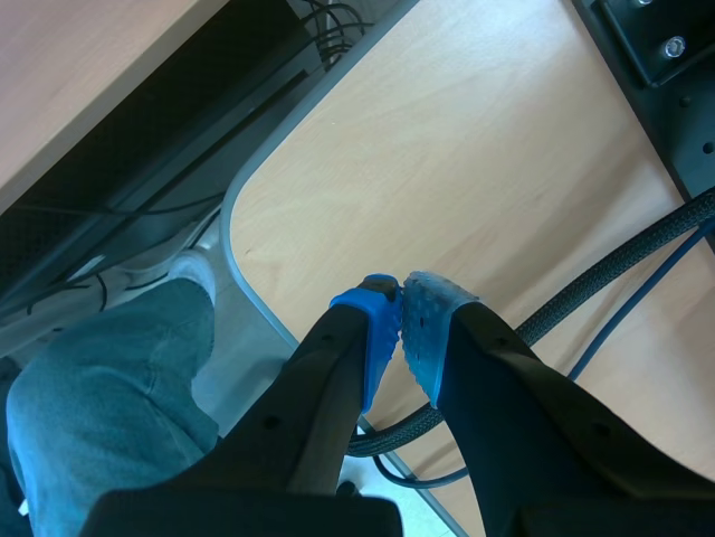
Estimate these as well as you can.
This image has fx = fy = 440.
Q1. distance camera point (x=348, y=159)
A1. 245 mm

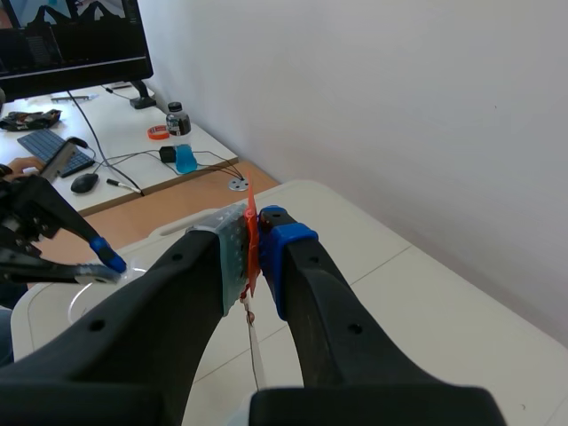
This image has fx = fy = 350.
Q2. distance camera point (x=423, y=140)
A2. 635 mm

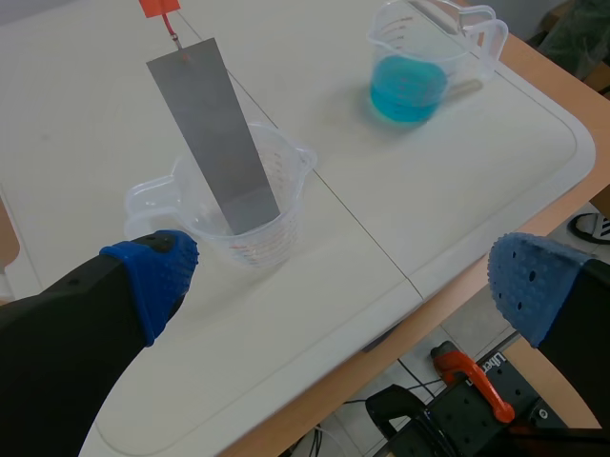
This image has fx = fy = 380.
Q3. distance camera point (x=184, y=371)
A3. 276 mm

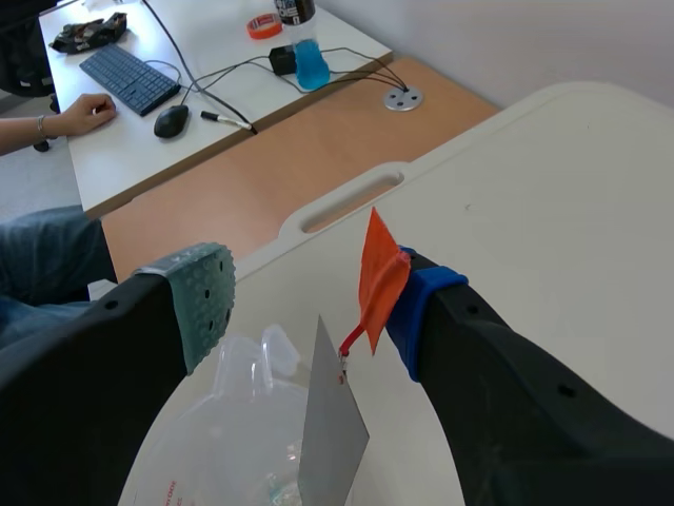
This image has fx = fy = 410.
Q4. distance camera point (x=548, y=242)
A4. 299 mm

